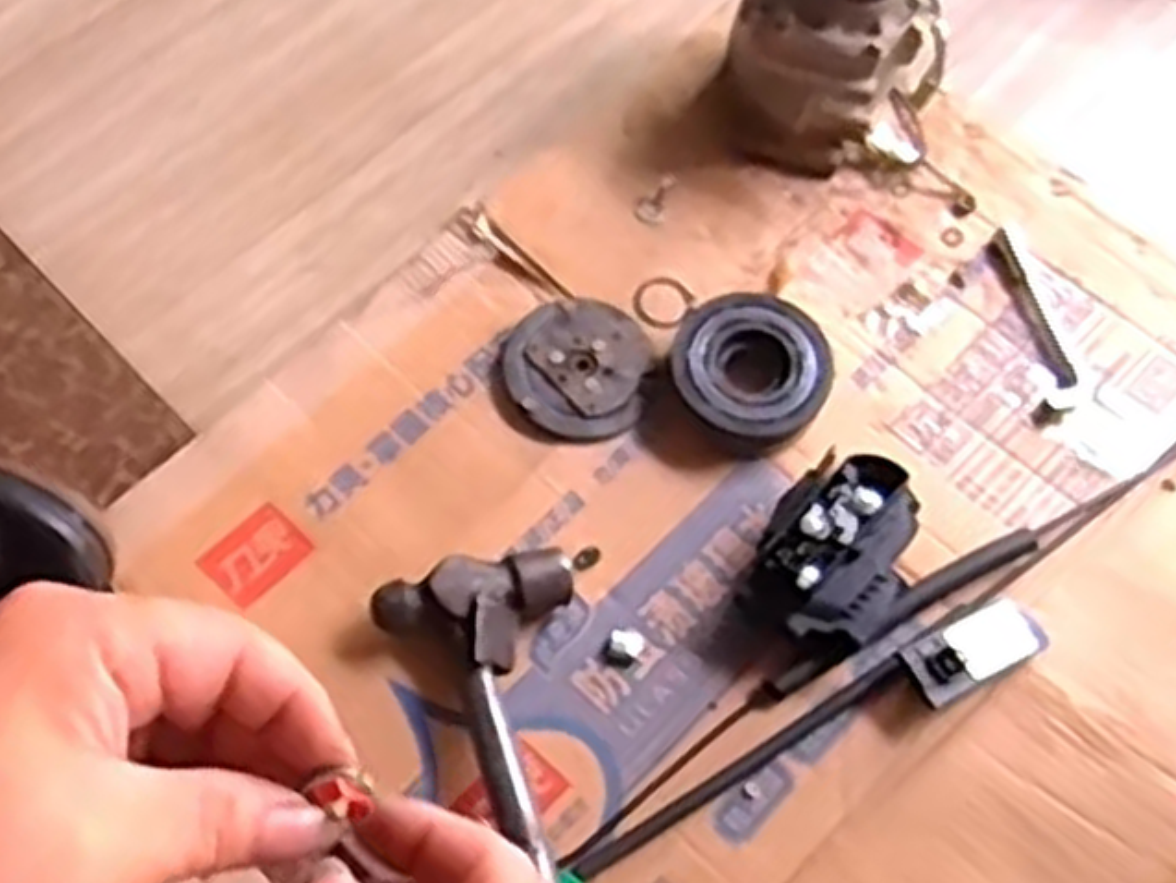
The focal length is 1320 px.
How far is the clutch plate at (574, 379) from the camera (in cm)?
89.3
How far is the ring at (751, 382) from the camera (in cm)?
87.8
